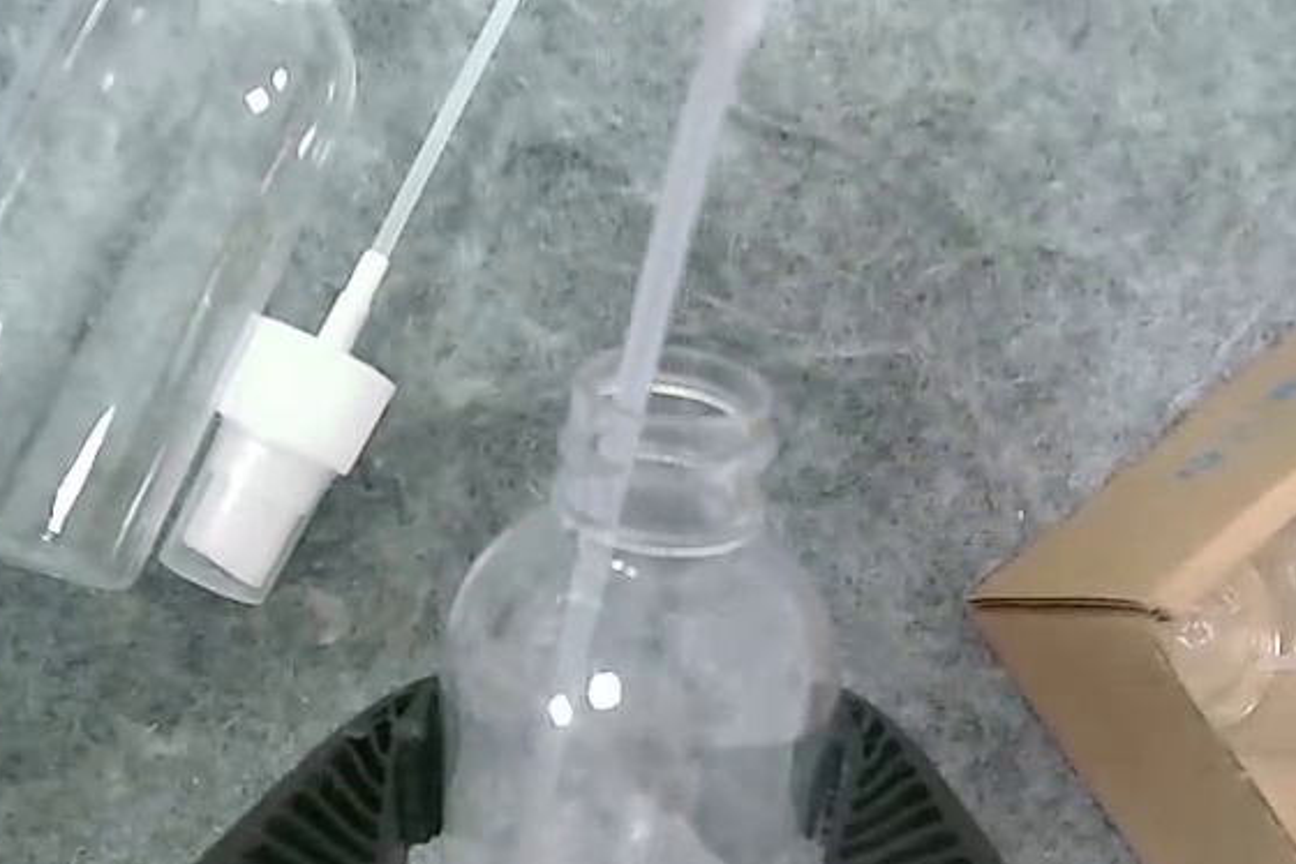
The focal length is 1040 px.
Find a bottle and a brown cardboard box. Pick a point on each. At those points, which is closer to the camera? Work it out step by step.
Bottle: at (631, 788), depth ~ 12.0 cm
Brown cardboard box: at (1223, 812), depth ~ 15.6 cm
Depths: 12.0 < 15.6
Closer: bottle
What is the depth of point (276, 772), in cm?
16.9
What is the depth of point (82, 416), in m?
0.164
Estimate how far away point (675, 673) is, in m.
0.117
